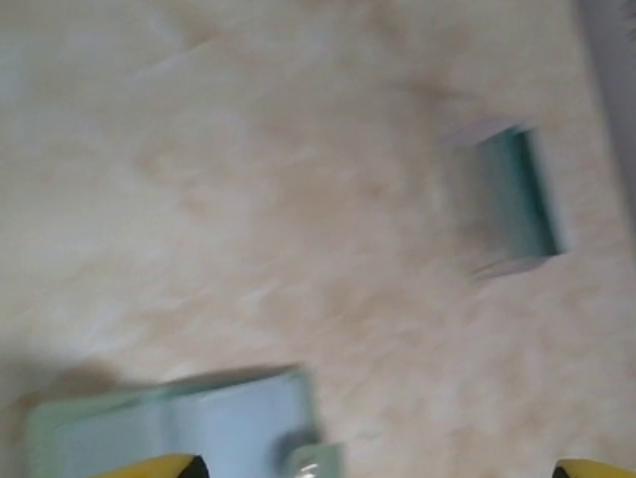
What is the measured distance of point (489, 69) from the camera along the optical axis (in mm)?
513

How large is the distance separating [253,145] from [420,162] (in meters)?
0.140

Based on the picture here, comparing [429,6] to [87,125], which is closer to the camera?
[87,125]

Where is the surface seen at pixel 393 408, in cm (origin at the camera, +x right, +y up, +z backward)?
(4.5, -10.2, -35.3)

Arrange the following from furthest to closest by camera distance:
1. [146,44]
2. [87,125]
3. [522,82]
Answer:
1. [522,82]
2. [146,44]
3. [87,125]

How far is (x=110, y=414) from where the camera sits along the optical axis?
0.253 metres

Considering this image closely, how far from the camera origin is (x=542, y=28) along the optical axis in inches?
23.60

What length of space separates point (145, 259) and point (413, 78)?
25.3cm

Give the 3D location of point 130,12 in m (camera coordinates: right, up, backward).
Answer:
(-0.091, 0.110, -0.306)

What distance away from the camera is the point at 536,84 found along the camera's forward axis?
0.564m

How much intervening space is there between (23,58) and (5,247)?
0.272 ft

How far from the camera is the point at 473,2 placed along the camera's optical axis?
20.60 inches

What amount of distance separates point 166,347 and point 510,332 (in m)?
0.275

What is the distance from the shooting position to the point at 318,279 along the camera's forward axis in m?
0.340

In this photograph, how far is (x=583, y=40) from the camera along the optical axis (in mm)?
667

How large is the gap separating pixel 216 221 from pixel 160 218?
0.029 meters

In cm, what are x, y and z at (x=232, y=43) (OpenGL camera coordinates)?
(-4.7, 10.8, -34.1)

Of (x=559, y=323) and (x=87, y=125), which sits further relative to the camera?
(x=559, y=323)

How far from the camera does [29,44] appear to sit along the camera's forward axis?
272mm

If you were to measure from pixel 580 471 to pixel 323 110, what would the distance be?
1.043 ft

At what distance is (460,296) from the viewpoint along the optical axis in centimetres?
41.7

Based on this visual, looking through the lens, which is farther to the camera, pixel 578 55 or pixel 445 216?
pixel 578 55

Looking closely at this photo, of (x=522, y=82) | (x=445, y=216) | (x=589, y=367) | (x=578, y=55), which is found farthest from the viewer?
(x=578, y=55)
